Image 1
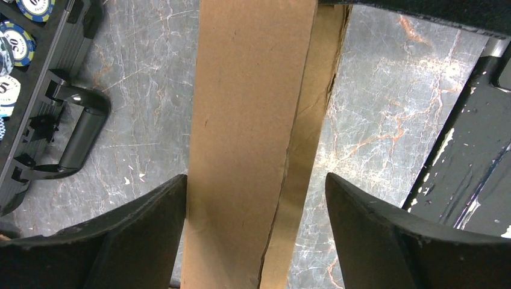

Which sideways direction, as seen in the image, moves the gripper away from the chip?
Right.
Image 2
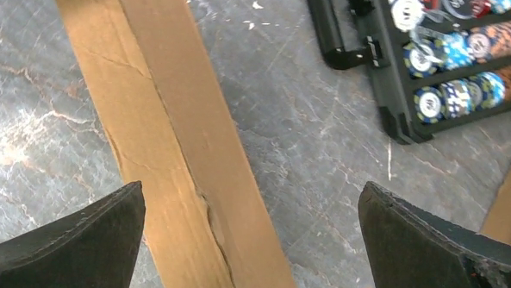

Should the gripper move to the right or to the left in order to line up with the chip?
Right.
